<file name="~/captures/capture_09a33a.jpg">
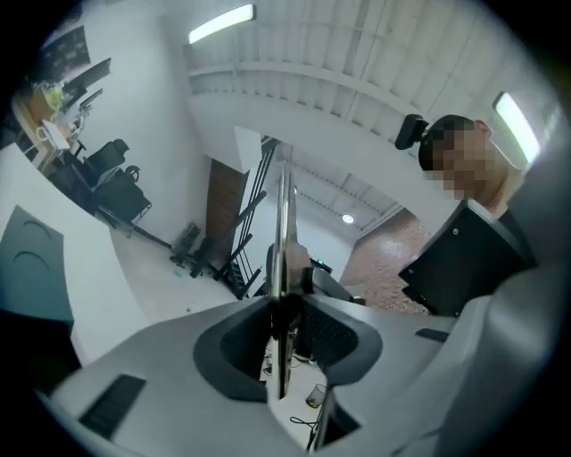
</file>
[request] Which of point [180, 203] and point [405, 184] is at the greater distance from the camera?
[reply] point [180, 203]
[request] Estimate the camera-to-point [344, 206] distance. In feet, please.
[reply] 27.8ft
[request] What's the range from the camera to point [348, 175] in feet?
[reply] 21.7ft
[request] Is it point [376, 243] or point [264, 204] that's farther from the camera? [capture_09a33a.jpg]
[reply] point [264, 204]
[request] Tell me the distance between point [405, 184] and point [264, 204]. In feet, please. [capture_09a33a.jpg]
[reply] 25.1ft
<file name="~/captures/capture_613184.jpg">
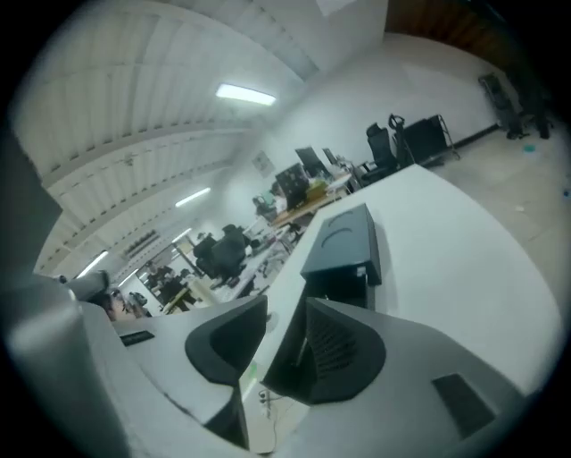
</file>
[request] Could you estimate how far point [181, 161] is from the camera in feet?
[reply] 9.6ft
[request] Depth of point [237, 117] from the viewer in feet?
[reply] 9.6ft
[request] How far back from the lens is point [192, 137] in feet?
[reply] 8.2ft
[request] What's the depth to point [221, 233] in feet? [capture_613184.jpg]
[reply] 21.5ft
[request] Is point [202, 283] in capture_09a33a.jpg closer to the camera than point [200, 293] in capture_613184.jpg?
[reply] no
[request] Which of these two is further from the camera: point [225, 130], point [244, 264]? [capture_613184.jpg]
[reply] point [225, 130]
